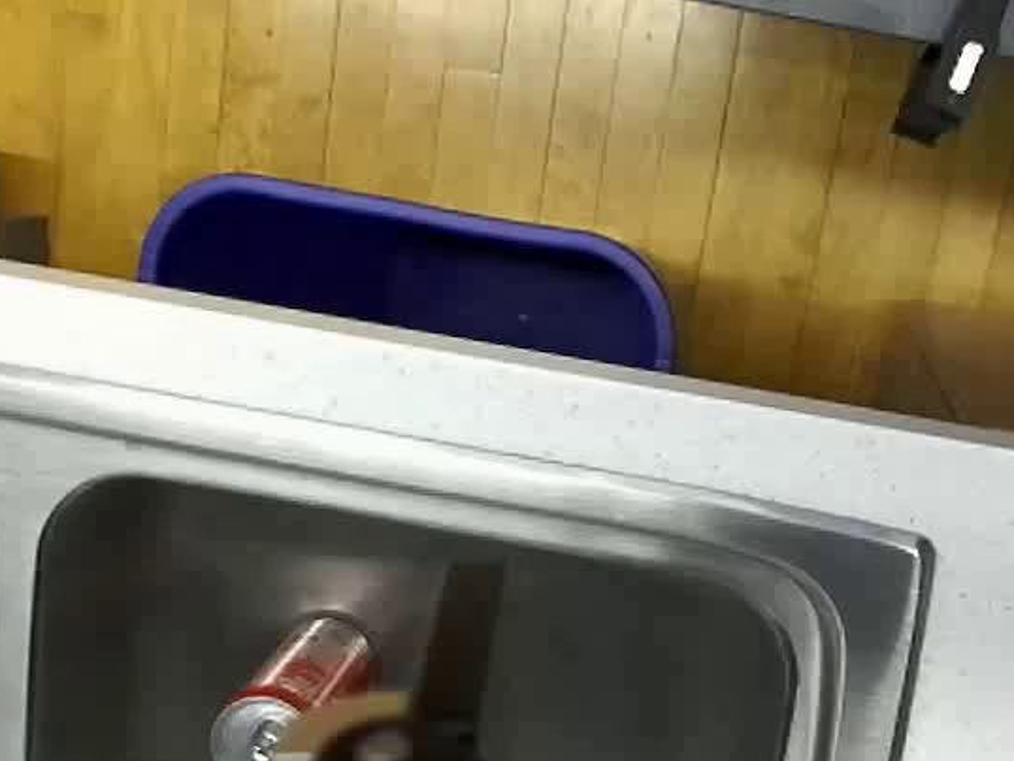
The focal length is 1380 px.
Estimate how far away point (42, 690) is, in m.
0.668
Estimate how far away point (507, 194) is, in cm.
148.6
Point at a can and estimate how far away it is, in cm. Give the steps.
Position in the image: (319, 669)
Endpoints: (213, 759), (362, 632)
Size in pixels = sqrt((362 - 213)^2 + (759 - 632)^2) = 196 px
Real size ≈ 10.5 cm
Depth = focal length * real size / size in pixels = 1380 * 10.5 / 196 = 73.9 cm
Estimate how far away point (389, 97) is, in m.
1.465
